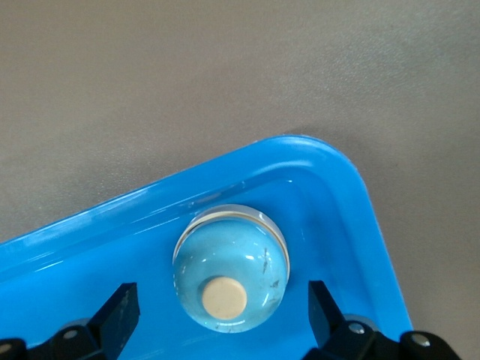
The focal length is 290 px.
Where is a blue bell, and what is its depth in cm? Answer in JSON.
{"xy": [230, 268], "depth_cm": 12.9}
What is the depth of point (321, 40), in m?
0.152
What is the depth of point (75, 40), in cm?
15.9
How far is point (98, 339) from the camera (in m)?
0.111
